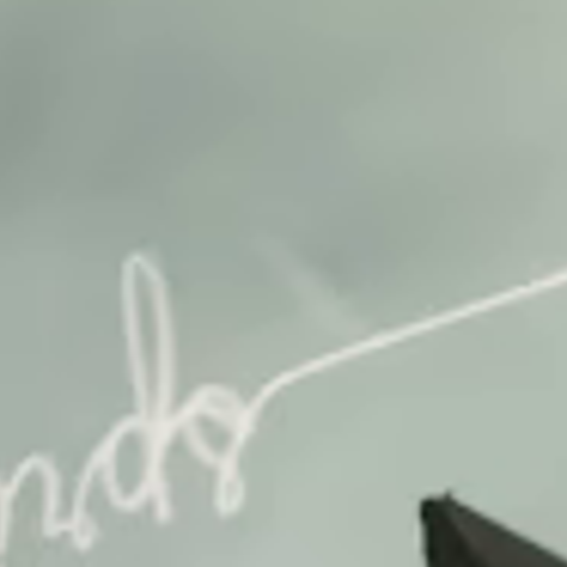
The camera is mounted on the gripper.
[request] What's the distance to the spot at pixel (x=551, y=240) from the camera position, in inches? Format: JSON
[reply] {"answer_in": 8.5}
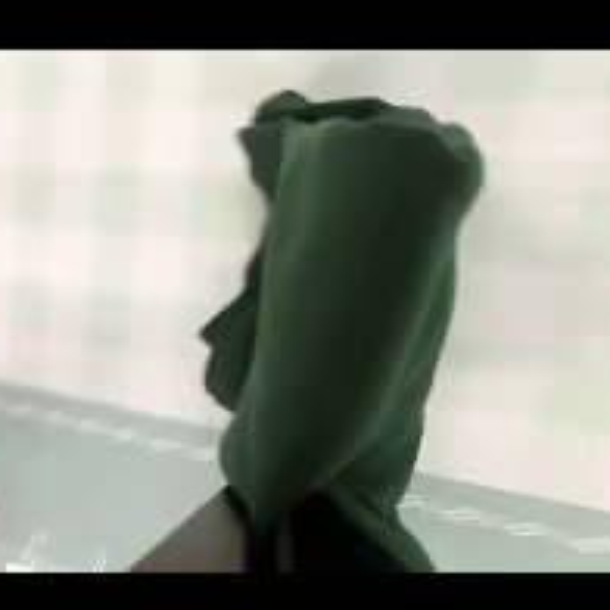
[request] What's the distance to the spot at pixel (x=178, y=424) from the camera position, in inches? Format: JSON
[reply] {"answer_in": 18.9}
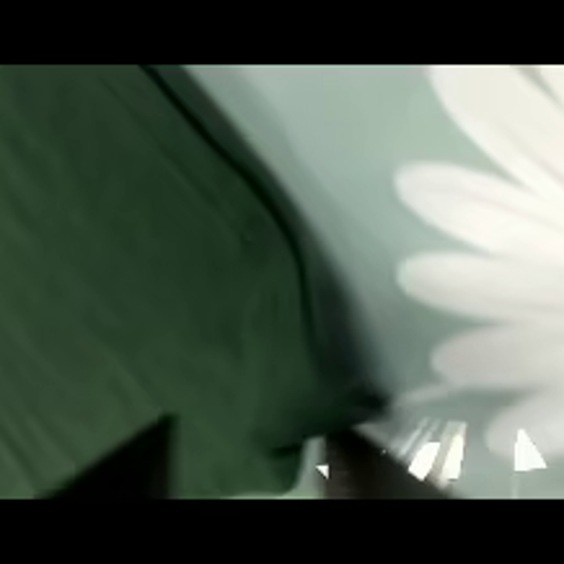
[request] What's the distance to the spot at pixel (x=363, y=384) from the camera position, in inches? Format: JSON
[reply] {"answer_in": 6.7}
